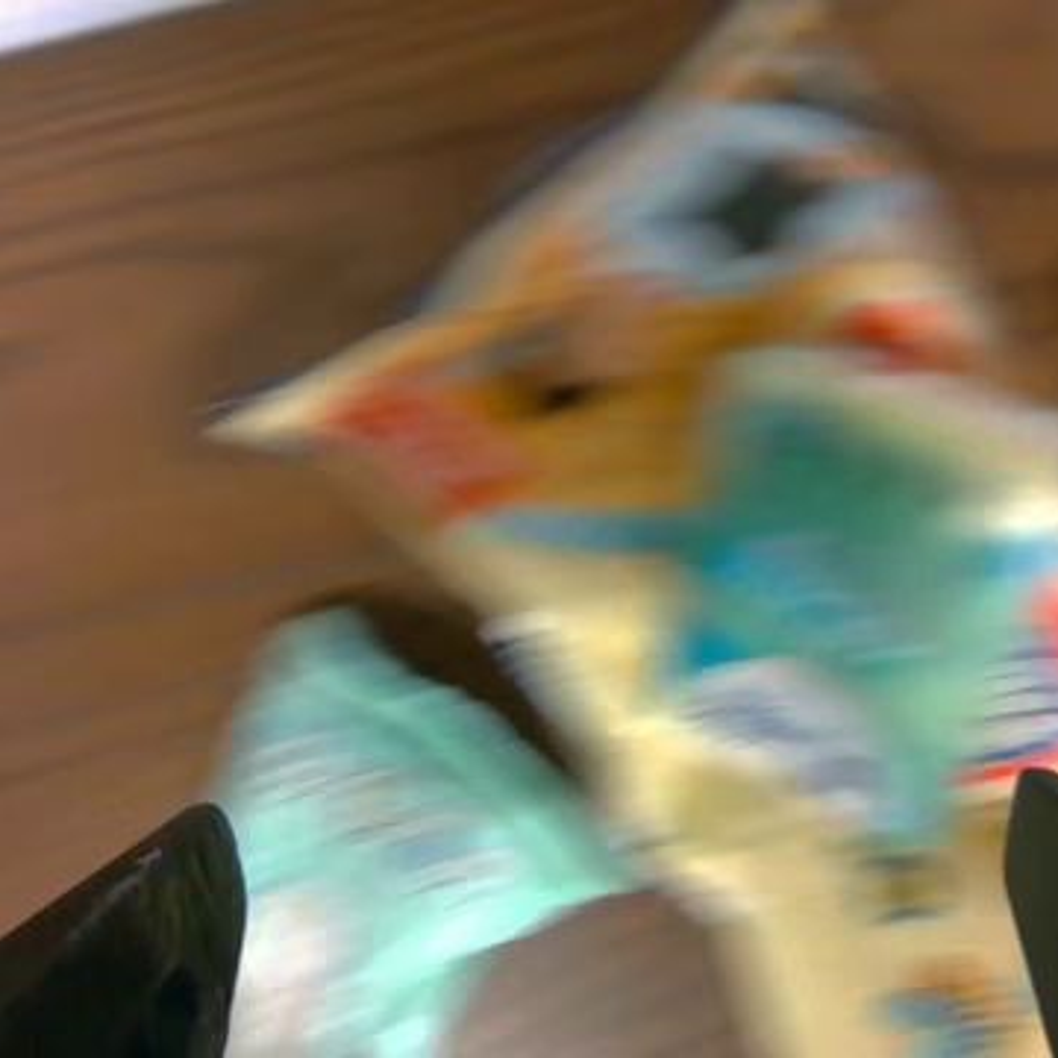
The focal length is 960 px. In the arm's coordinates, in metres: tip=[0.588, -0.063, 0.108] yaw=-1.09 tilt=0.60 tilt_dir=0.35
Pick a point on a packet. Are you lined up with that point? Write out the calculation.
Packet: pixel (421, 850)
Spot straight below the gripper: (555, 774)
Gap right in the image ≈ -0.026 m
Gap up in the image ≈ -0.013 m
Image right, in the arm's axes = (cos(yaw), sin(yaw)) = (cos(-1.09), sin(-1.09)) = (0.462, -0.887)
Image up, in the arm's axes = (-sin(yaw), cos(yaw)) = (0.887, 0.462)
Move = gap right · image right + gap up · image up = -0.026 · (0.462, -0.887) + (-0.013) · (0.887, 0.462) = (-0.024, 0.017) m
New position = tip + move = (0.588, -0.063) + (-0.024, 0.017) = (0.564, -0.046) m
Distance to move = √((-0.024)² + 0.017²) = 0.029 m
Lined up (within 0.02 m)? 0.029 ≥ 0.02, so no
